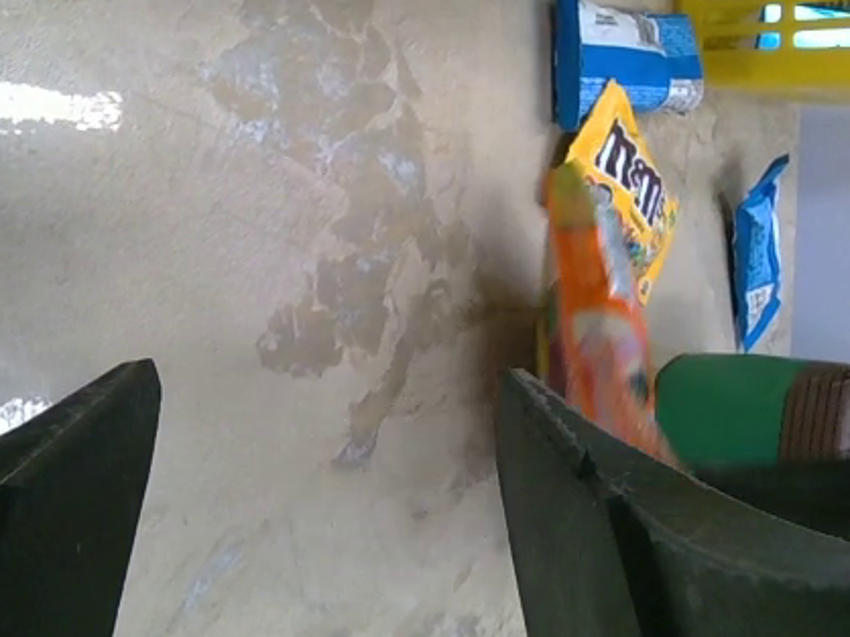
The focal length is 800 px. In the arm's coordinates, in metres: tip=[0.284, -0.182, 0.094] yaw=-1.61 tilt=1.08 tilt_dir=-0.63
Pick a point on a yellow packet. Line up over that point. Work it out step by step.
Yellow packet: at (609, 149)
Where the gripper would land: (99, 337)
Gap right in the image ≈ 0.251 m
Gap up in the image ≈ 0.068 m
Image right, in the arm's axes = (cos(yaw), sin(yaw)) = (cos(-1.61), sin(-1.61)) = (-0.039, -0.999)
Image up, in the arm's axes = (-sin(yaw), cos(yaw)) = (0.999, -0.039)
Move = gap right × image right + gap up × image up = 0.251 × (-0.039, -0.999) + 0.068 × (0.999, -0.039) = (0.058, -0.253) m
New position = tip + move = (0.284, -0.182) + (0.058, -0.253) = (0.342, -0.435) m
Length of the move = √(0.058² + (-0.253)²) = 0.260 m
Lined up to begin with (within 0.02 m)? 0.260 ≥ 0.02, so no
